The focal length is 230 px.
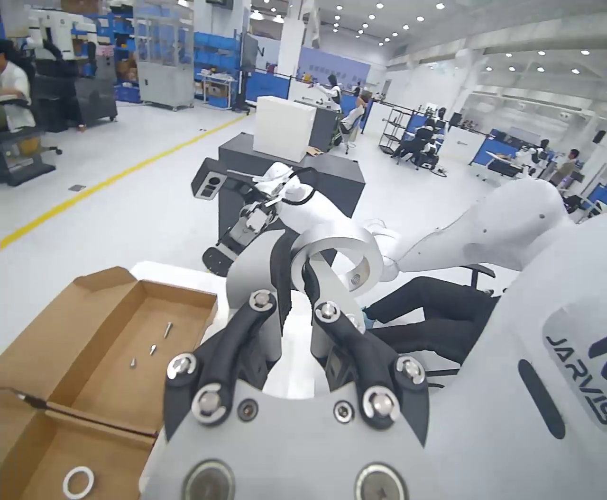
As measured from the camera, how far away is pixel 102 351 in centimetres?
48.6

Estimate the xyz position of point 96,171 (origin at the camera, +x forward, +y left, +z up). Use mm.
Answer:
(2474, 2293, 940)

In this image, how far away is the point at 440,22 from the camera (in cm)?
515.8

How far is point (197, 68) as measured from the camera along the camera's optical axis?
535.5cm

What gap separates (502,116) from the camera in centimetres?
517.1

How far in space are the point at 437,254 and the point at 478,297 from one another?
101.2 cm

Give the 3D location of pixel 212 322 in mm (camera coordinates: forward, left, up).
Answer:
(613, 226, -188)

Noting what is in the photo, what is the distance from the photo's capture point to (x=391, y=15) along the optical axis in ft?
18.11

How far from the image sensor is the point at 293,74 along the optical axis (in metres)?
6.09

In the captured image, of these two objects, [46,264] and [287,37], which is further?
[287,37]

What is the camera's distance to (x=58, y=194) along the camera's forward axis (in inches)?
79.27

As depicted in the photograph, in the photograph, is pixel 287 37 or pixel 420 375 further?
pixel 287 37

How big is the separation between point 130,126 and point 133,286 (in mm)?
4718

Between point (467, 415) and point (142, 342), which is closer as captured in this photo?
point (467, 415)

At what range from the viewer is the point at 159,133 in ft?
12.48

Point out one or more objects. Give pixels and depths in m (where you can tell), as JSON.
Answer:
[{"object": "open box", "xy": [102, 279], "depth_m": 0.616}, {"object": "wide metal ring", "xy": [332, 234]}, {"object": "washer", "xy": [79, 481]}]

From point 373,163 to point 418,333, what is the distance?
186.42 inches

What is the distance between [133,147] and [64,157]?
2.797ft
